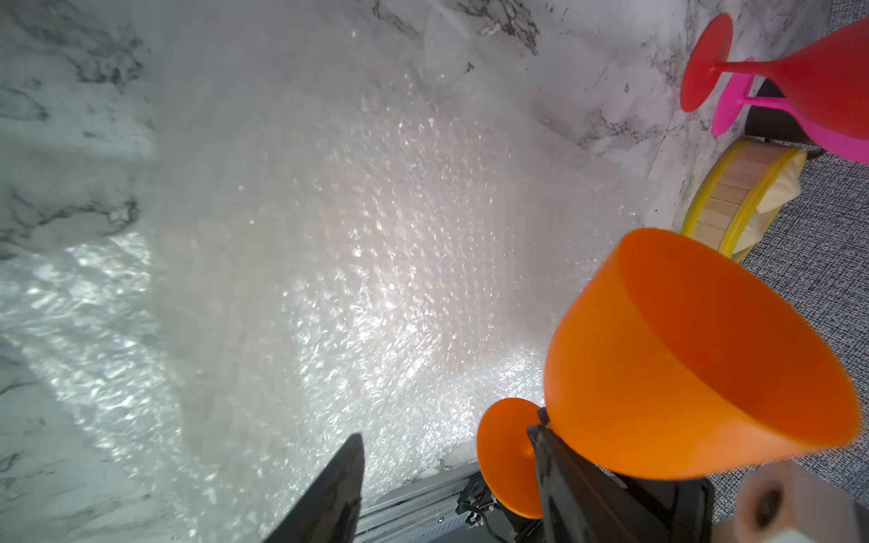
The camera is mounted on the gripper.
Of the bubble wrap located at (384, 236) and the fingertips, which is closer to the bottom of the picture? The fingertips.
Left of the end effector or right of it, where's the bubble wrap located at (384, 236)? Left.
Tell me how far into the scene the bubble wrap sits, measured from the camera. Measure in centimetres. 18.1 cm.
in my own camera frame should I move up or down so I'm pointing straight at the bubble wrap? Up.
